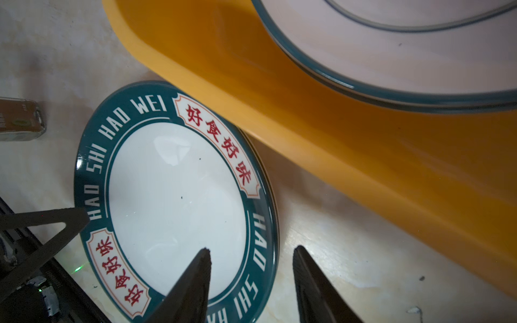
The plate at <173, 191>: still ahead of the fingertips after they advance 99 mm in the direction they face? (Y/N)
N.
How far do I need to slide sideways to line up with the plate at <173, 191>?
65 mm to the left.
